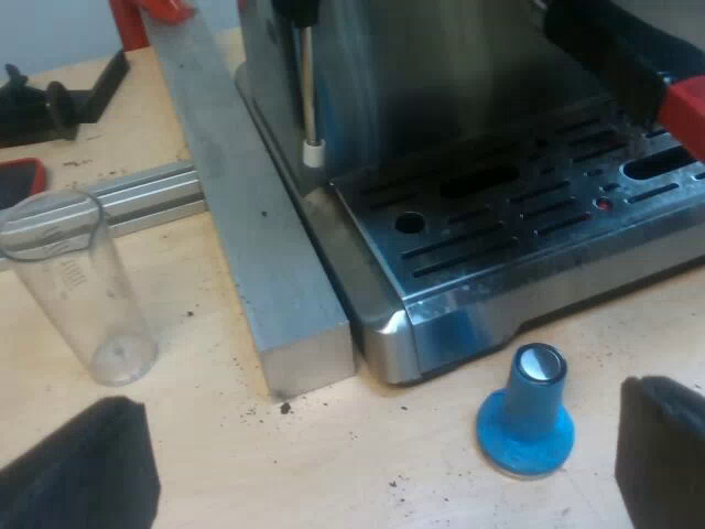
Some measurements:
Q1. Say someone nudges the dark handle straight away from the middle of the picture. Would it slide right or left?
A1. right

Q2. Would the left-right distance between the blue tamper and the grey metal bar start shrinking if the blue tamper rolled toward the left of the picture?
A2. yes

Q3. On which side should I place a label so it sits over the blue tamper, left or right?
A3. right

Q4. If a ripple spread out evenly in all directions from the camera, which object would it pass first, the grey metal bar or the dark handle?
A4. the dark handle

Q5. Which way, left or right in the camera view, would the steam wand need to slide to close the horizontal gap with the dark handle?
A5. right

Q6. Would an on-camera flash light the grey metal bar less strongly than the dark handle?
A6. yes

